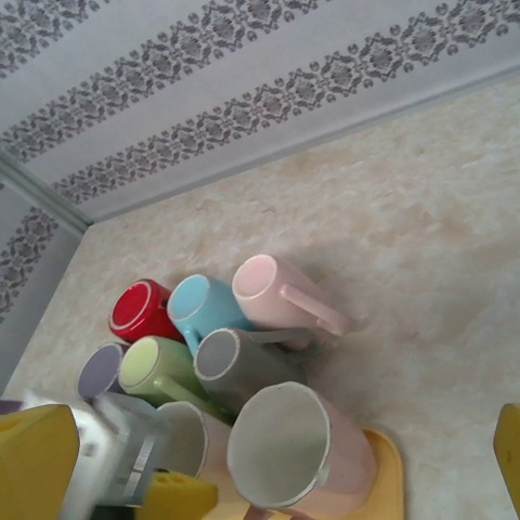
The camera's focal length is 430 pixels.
between the light blue mug seen at (203, 306) and the grey mug seen at (236, 363), the one closer to the fingertips is the grey mug.
Shifting the light blue mug seen at (203, 306) onto where the pink mug seen at (277, 297) is means going, along the camera's axes, 0.076 m to the right, 0.011 m up and 0.030 m back.
